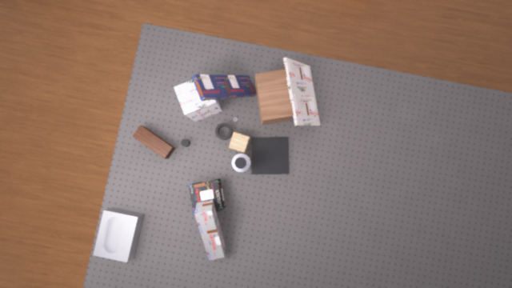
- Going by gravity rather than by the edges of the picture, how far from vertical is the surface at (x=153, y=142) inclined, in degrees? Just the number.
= 90
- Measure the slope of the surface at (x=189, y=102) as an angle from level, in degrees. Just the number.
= 0
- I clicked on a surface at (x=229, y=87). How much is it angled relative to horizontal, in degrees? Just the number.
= 50
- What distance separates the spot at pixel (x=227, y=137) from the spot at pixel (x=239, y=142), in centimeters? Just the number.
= 5
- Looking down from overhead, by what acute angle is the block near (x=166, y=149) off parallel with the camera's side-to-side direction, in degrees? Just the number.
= 35
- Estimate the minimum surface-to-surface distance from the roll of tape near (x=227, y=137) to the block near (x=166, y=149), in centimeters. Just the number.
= 12
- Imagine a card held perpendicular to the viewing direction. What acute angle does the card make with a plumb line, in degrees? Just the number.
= 86
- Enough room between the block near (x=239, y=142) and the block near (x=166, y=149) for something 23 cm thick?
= No
